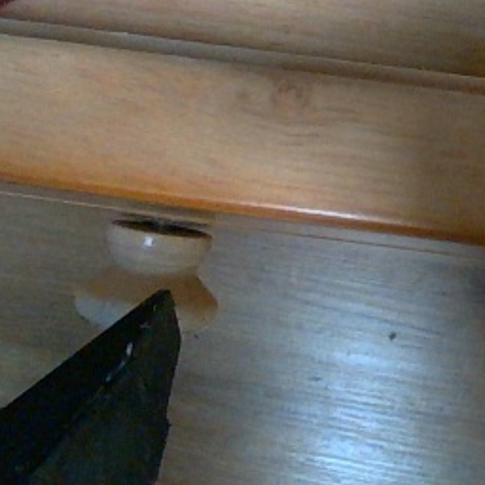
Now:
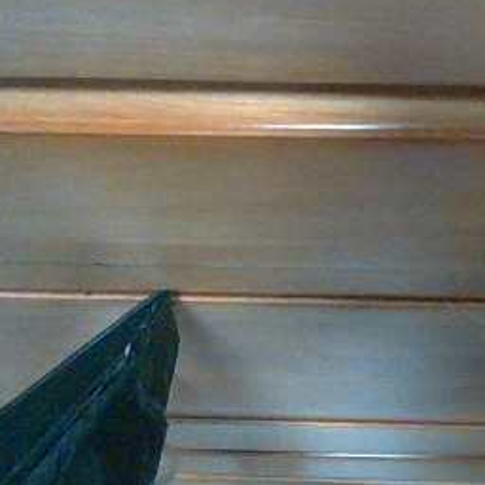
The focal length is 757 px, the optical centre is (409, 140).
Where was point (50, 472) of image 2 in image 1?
on the gripper
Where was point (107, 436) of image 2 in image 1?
on the gripper
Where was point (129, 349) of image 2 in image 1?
on the gripper
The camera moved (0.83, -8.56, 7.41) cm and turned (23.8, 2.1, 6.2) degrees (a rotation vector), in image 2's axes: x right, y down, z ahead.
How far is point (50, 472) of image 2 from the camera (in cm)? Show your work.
Same point in image 1: it moves with the camera, so can't triangulate
Depth by eye ≈ 7.2 cm
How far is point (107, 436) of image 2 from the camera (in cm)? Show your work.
Same point in image 1: it moves with the camera, so can't triangulate
Depth by eye ≈ 8.1 cm
